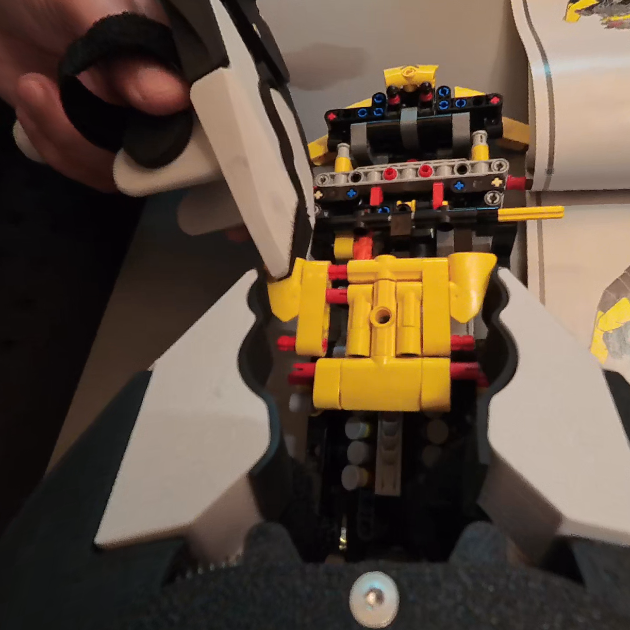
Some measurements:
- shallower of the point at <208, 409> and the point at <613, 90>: The point at <208, 409>.
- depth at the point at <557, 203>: 17.9cm.
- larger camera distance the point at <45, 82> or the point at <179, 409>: The point at <45, 82>.
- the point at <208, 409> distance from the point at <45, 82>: 16.4cm.
